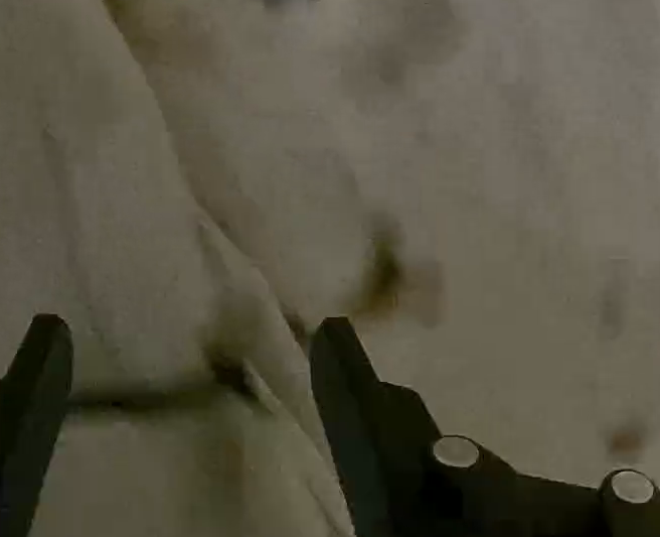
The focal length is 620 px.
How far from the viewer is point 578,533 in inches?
2.83

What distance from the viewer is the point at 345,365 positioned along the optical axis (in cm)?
9.9

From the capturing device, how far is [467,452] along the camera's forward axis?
0.261ft

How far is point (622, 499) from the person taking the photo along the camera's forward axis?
0.073 m

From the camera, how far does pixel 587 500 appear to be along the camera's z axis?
7.6 cm

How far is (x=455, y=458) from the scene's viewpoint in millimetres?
78

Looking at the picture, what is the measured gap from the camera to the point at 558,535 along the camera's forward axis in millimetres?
72
